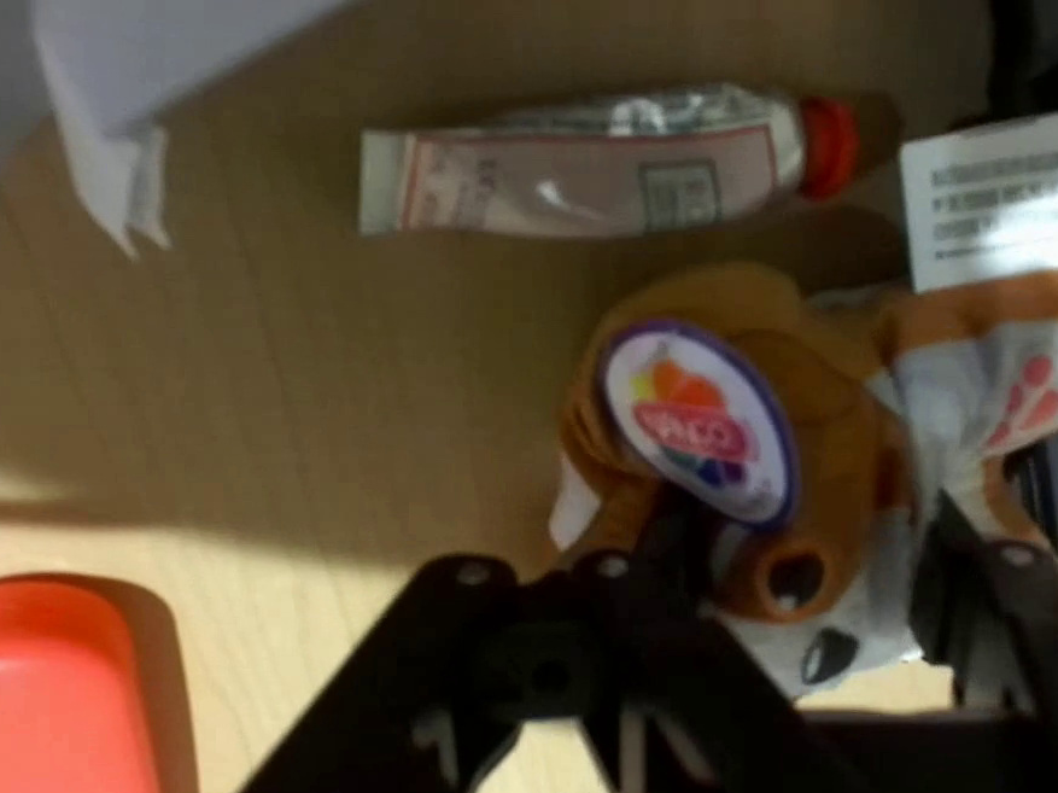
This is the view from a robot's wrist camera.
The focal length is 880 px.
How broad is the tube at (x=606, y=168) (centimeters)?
2.1 cm
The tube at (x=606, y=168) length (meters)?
0.081 m
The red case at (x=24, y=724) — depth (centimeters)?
14.2 cm
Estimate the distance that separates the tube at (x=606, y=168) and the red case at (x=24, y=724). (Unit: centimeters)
12.7 cm
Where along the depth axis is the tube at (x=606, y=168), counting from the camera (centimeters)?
13.1 cm
